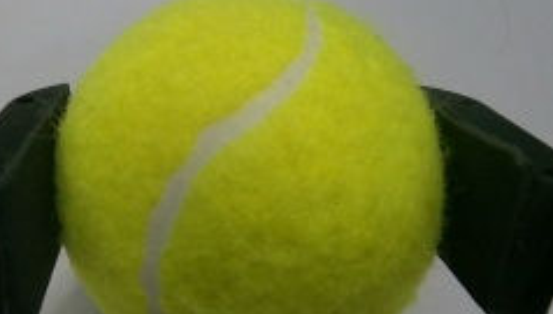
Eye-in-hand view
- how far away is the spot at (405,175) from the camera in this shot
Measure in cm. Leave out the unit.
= 8.2
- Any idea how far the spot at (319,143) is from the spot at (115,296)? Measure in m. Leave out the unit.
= 0.043
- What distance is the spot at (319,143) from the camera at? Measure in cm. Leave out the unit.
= 7.4
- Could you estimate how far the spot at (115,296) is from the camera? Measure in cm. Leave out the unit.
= 8.2
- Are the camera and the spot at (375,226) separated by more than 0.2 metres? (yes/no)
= No.
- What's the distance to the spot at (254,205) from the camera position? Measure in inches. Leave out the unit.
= 2.9
